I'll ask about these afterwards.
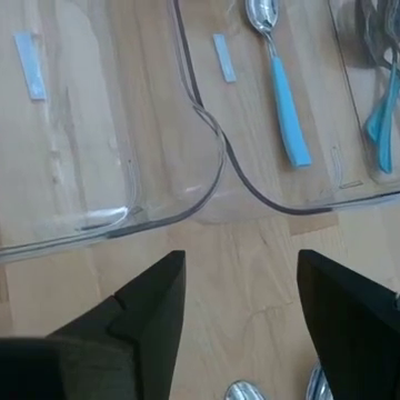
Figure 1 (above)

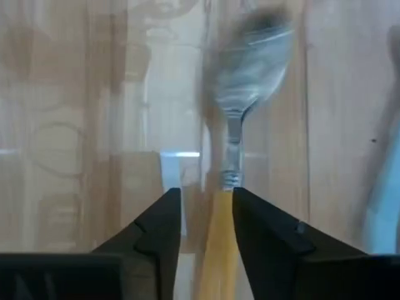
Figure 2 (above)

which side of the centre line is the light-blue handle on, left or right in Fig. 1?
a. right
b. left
a.
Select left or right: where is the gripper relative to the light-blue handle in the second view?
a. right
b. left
b.
